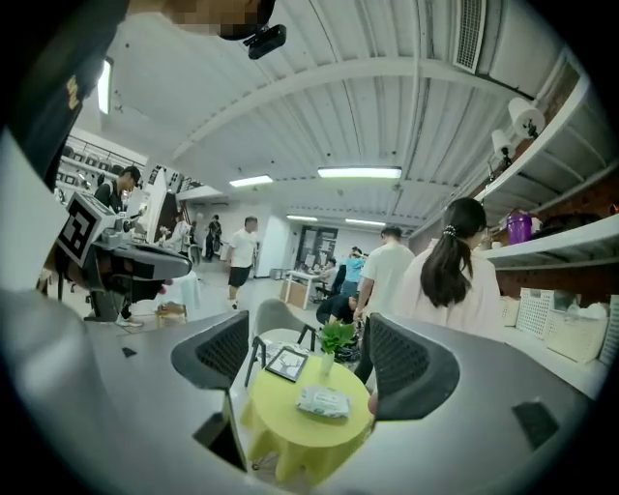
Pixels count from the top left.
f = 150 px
[request] Can you tell how far the spot at (324, 141) is from the camera?
[reply] About 1.92m.
[request] What distance is the spot at (227, 302) from the camera at?
[reply] About 2.56m.
[request] How much distance separates the camera from the spot at (353, 195)?
[reply] About 3.53m.
